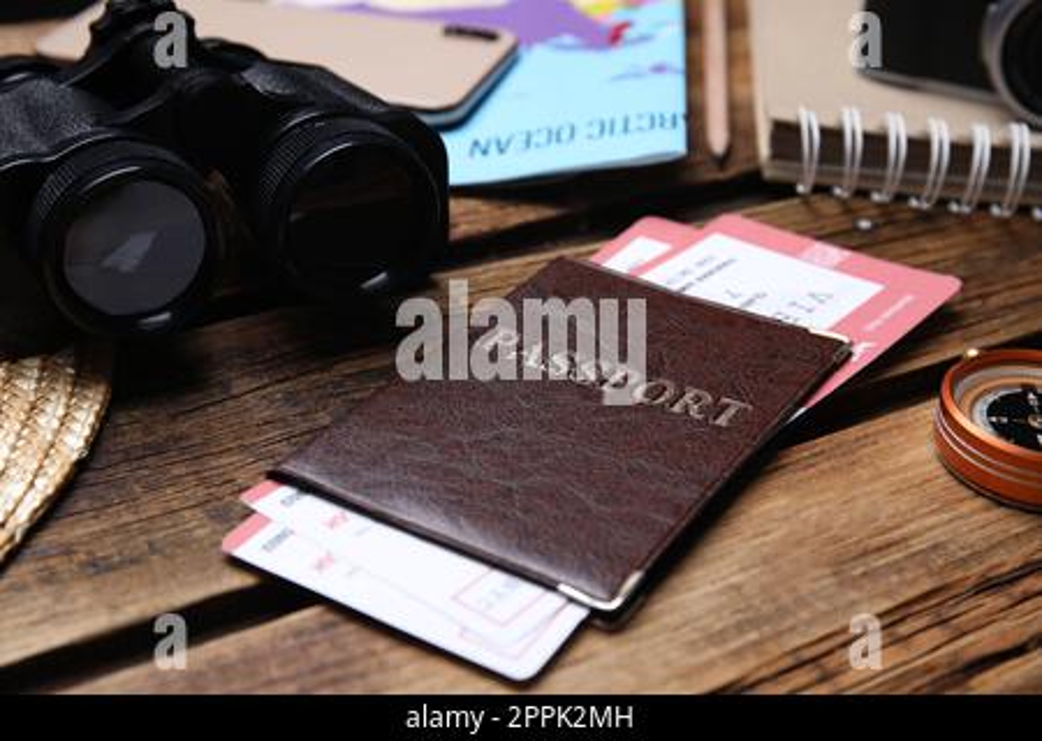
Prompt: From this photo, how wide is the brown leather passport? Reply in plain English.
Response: To fit around the brown leather passport, the fingers should spread 9.6 cm.

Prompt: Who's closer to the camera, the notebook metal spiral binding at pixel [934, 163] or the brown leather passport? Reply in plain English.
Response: Of the notebook metal spiral binding at pixel [934, 163] and the brown leather passport, the camera is closer to the brown leather passport.

